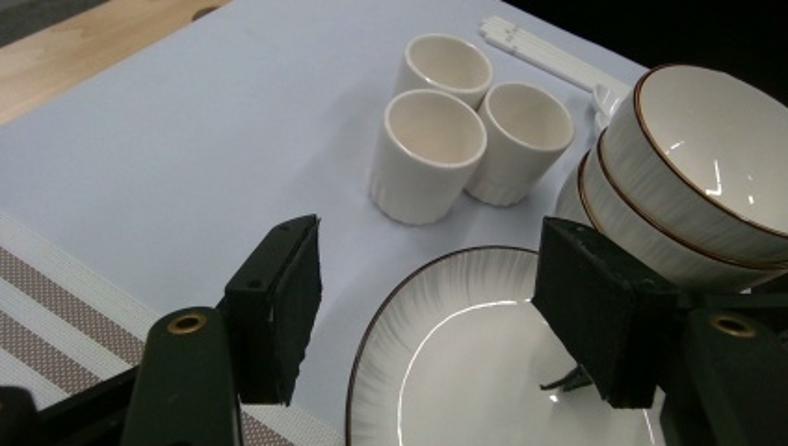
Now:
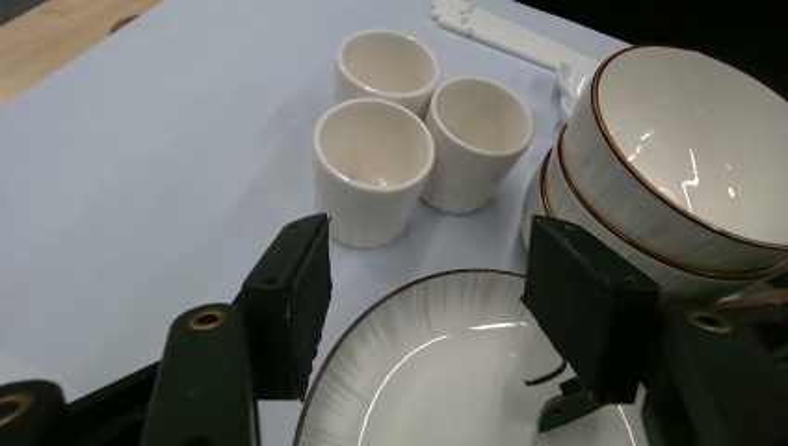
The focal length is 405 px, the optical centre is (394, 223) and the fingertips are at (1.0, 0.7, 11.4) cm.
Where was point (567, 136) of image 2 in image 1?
[606, 137]
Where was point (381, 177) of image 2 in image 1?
[438, 157]
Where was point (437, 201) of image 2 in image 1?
[479, 192]
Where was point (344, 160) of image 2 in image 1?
[408, 139]
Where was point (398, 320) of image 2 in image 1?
[443, 283]
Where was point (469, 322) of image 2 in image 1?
[504, 293]
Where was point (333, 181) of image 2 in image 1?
[397, 154]
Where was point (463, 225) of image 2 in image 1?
[499, 216]
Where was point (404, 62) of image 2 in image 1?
[462, 64]
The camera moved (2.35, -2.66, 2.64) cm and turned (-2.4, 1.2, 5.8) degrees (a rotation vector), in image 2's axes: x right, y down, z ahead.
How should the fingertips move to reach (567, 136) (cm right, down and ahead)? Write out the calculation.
Match in image 1: (606, 137)
Lens distortion: small
Without the rotation = (606, 137) rotated by (2.4, -1.2, -5.8) degrees = (587, 99)
Disparity in y = 99 − 136 = -37 px
Pixels from centre = 99 − 223 = -124 px
Depth = (focal length × move down − pixels from centre × move ahead) ÷ disparity = (405 × (-2.66) − (-124) × 2.64) ÷ (-37) = (-1077.3 − (-327.36)) ÷ (-37) = -749.94 ÷ (-37) = 20.3 cm
Right of the camera = (x − centre x) × depth ÷ focal length = (567 − 394) × 20.3 ÷ 405 = 8.7 cm
Down from the camera = (y − centre y) × depth ÷ focal length = (136 − 223) × 20.3 ÷ 405 = -4.4 cm
From the fingertips = (right, down, depth) − fingertips = (8.7, -4.4, 20.3) − (1.0, 0.7, 11.4) = (7.7, -5.1, 8.9) cm
Would the fingertips close on that exact spot? no
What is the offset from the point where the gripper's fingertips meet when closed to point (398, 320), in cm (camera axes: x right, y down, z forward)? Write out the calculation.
Match in image 1: (443, 283)
Lens distortion: small
Without the rotation = (443, 283) rotated by (2.4, -1.2, -5.8) degrees = (439, 261)
Disparity in y = 261 − 320 = -59 px
Pixels from centre = 261 − 223 = 38 px
Depth = (focal length × move down − pixels from centre × move ahead) ÷ disparity = (405 × (-2.66) − 38 × 2.64) ÷ (-59) = (-1077.3 − 100.32) ÷ (-59) = -1177.62 ÷ (-59) = 20.0 cm
Right of the camera = (x − centre x) × depth ÷ focal length = (398 − 394) × 20.0 ÷ 405 = 0.2 cm
Down from the camera = (y − centre y) × depth ÷ focal length = (320 − 223) × 20.0 ÷ 405 = 4.8 cm
From the fingertips = (right, down, depth) − fingertips = (0.2, 4.8, 20.0) − (1.0, 0.7, 11.4) = (-0.8, 4.1, 8.6) cm
Would the fingertips close on that exact spot? no
